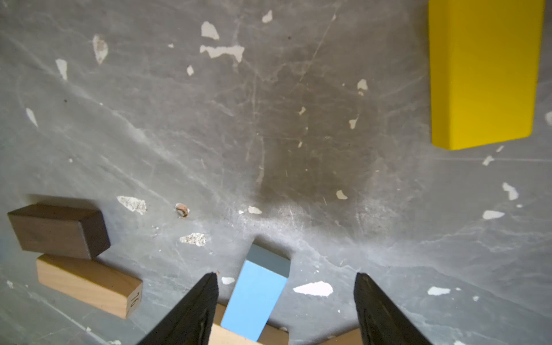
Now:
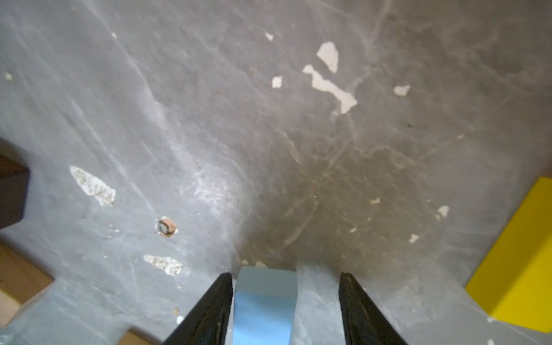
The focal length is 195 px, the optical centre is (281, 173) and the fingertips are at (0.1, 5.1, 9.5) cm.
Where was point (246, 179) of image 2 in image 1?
[208, 148]
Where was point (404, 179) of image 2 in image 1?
[312, 80]
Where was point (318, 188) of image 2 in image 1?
[256, 126]
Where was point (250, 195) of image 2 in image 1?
[216, 158]
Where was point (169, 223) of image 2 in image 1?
[182, 207]
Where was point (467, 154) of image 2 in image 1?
[349, 27]
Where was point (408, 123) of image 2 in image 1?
[287, 36]
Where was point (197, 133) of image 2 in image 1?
[166, 134]
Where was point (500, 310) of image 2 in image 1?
[456, 139]
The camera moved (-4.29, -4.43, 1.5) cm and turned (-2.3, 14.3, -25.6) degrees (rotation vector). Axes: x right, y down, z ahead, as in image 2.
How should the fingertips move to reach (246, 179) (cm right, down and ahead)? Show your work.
Match in image 1: (208, 148)
Lens distortion: small
Without the rotation = (208, 148) rotated by (2.3, -14.3, 25.6) degrees = (170, 92)
Parallax in y = 92 - 179 = -87 px
Pixels from centre = 92 - 173 = -81 px
Depth = (focal length * move down - pixels from centre * move ahead) / parallax = (195 * (-4.43) - (-81) * 1.5) / (-87) = (-863.85 - (-121.5)) / (-87) = -742.35 / (-87) = 8.5 cm
Right of the camera = (x - centre x) * depth / focal length = (246 - 281) * 8.5 / 195 = -1.5 cm
Down from the camera = (y - centre y) * depth / focal length = (179 - 173) * 8.5 / 195 = 0.3 cm
From the fingertips = (right, down, depth) - fingertips = (-1.5, 0.3, 8.5) - (0.1, 5.1, 9.5) = (-1.6, -4.8, -1.0) cm
Between the fingers? no
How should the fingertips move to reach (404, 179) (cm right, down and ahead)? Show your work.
Match in image 1: (312, 80)
Lens distortion: small
Without the rotation = (312, 80) rotated by (2.3, -14.3, 25.6) degrees = (303, 86)
Parallax in x = 303 - 404 = -101 px
Pixels from centre = 303 - 281 = 22 px
Depth = (focal length * move right - pixels from centre * move ahead) / parallax = (195 * (-4.29) - 22 * 1.5) / (-101) = (-836.55 - 33) / (-101) = -869.55 / (-101) = 8.6 cm
Right of the camera = (x - centre x) * depth / focal length = (404 - 281) * 8.6 / 195 = 5.4 cm
Down from the camera = (y - centre y) * depth / focal length = (179 - 173) * 8.6 / 195 = 0.3 cm
From the fingertips = (right, down, depth) - fingertips = (5.4, 0.3, 8.6) - (0.1, 5.1, 9.5) = (5.3, -4.8, -0.9) cm
Between the fingers? no
